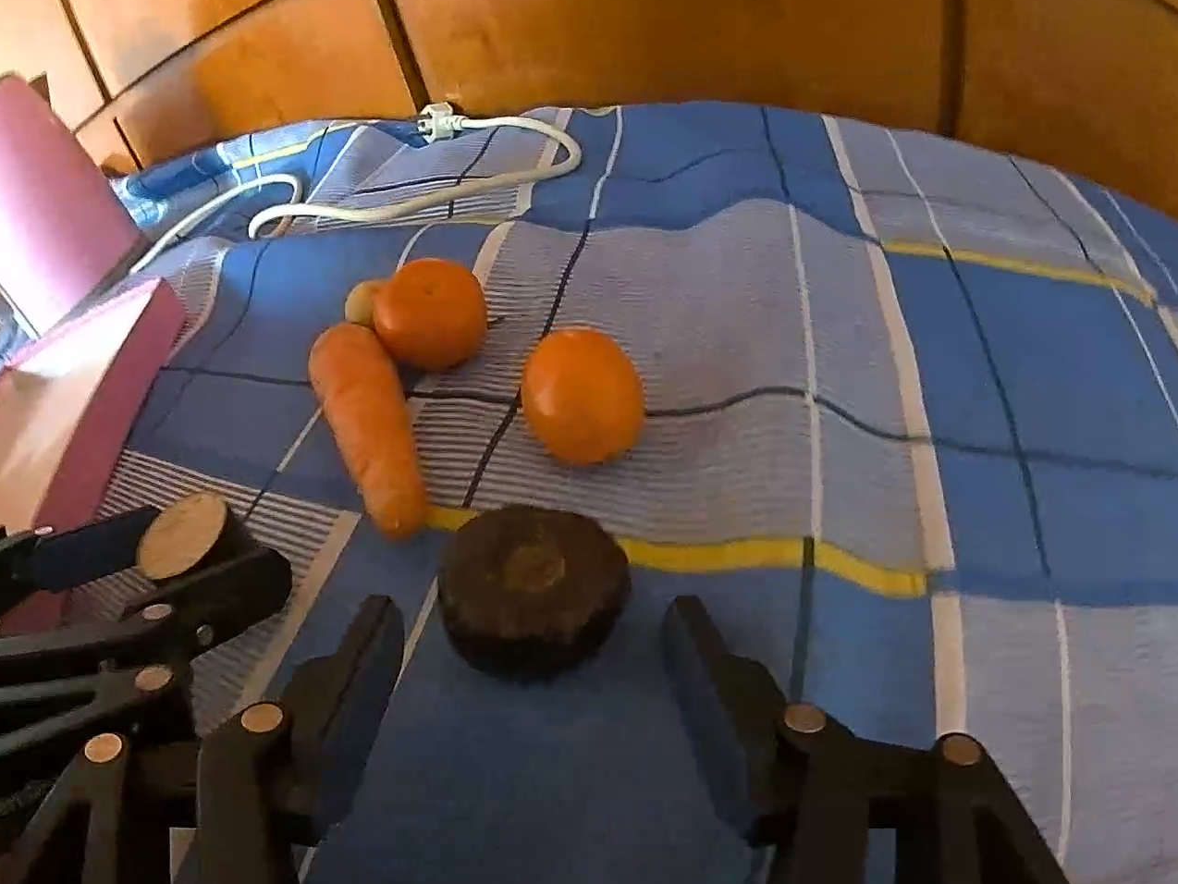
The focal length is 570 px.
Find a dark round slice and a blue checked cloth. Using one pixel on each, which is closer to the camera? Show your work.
Dark round slice: at (535, 586), depth ≈ 10.9 cm
Blue checked cloth: at (962, 370), depth ≈ 14.8 cm
Depths: 10.9 < 14.8
Closer to the camera: dark round slice
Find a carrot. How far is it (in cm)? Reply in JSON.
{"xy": [356, 382], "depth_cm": 17.6}
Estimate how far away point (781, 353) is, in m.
0.16
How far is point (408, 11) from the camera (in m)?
0.32
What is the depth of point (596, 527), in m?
0.12
